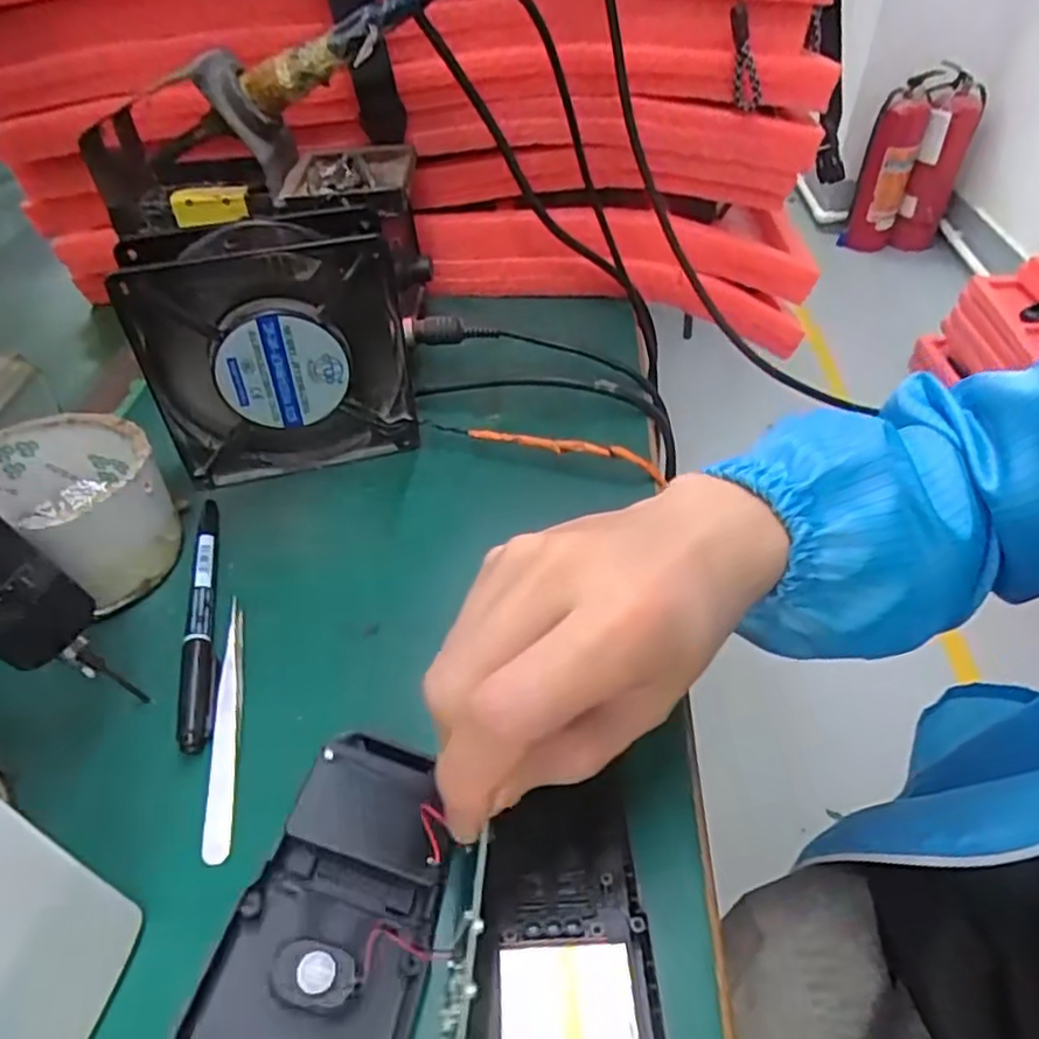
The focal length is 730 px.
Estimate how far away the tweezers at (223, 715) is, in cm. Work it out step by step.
Edges: (238, 602), (213, 866)
Actual size parallel to the image plane ≈ 10.2 cm
Size in pixels = sqrt((238 - 213)^2 + (866 - 602)^2) = 265 px
Depth = focal length * actual size / size in pixels = 730 * 10.2 / 265 = 28.1 cm
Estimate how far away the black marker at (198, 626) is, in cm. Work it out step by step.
Edges: (210, 498), (192, 755)
Actual size parallel to the image plane ≈ 11.2 cm
Size in pixels = sqrt((210 - 192)^2 + (755 - 498)^2) = 258 px
Depth = focal length * actual size / size in pixels = 730 * 11.2 / 258 = 31.7 cm
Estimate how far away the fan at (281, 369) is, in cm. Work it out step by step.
Edges: (129, 346), (398, 292)
Actual size parallel to the image plane ≈ 13.6 cm
Size in pixels = sqrt((398 - 129)^2 + (346 - 292)^2) = 274 px
Depth = focal length * actual size / size in pixels = 730 * 13.6 / 274 = 36.2 cm
